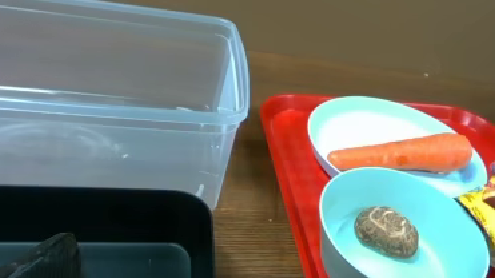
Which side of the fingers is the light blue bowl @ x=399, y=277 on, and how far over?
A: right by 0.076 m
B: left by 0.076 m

A

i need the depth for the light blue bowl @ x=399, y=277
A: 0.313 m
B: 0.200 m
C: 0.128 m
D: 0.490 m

A

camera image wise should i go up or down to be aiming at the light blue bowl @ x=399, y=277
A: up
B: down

B

